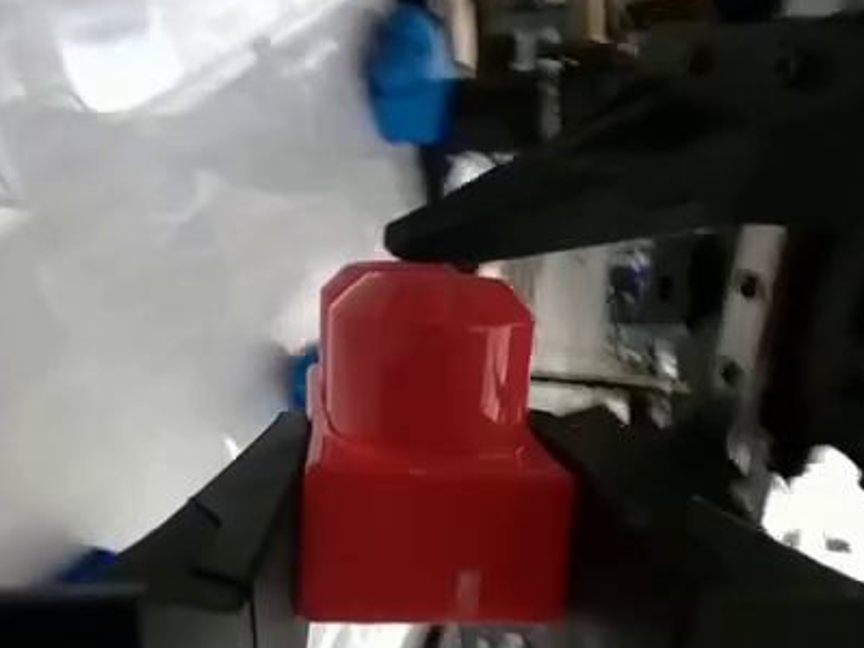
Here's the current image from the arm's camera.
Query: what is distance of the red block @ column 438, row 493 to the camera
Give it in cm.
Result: 7.9 centimeters.
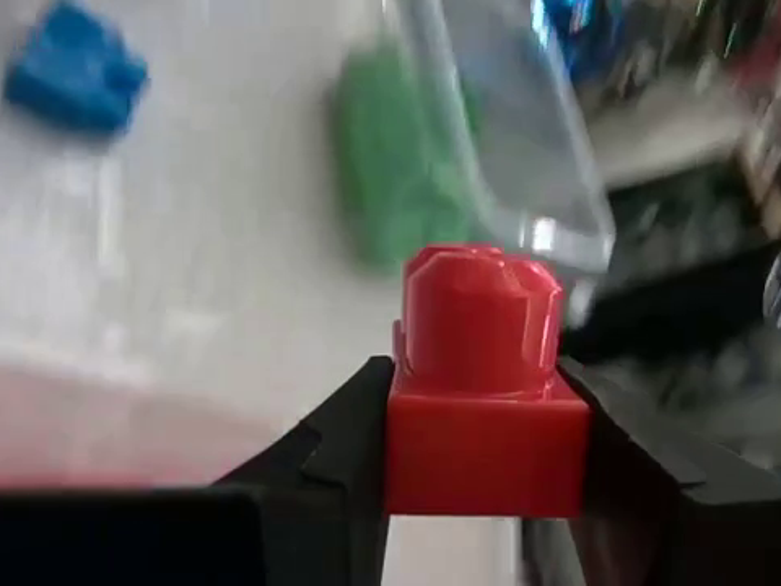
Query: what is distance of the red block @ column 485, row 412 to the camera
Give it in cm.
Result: 8.0 centimeters.
